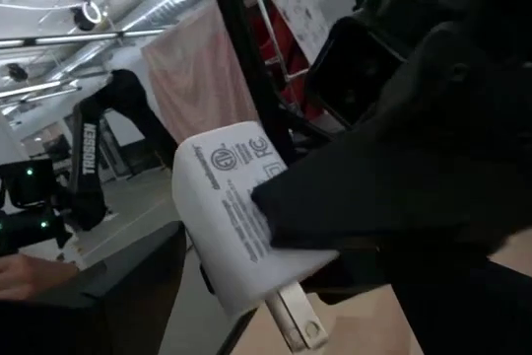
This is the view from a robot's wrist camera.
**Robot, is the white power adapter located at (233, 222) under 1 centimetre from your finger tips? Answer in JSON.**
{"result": false}

